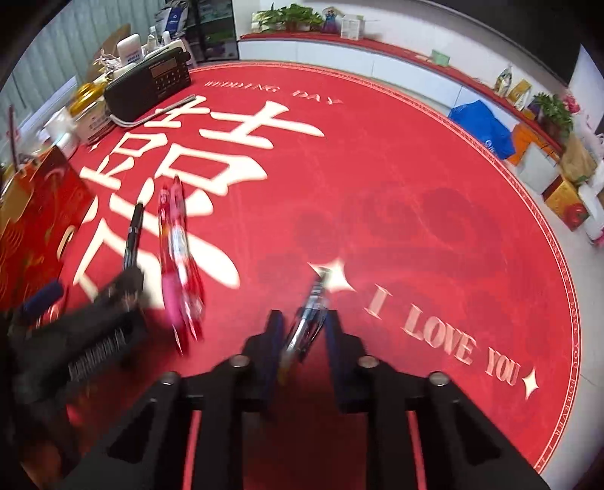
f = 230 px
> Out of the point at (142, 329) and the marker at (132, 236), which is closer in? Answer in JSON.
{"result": "point at (142, 329)"}
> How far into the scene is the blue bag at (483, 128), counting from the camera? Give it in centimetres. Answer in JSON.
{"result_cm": 78.8}
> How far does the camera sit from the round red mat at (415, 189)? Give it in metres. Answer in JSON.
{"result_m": 0.177}
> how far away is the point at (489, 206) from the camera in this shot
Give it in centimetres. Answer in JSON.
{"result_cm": 17.3}
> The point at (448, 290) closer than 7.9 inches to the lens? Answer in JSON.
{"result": true}
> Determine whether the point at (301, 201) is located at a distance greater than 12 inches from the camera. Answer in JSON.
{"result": false}
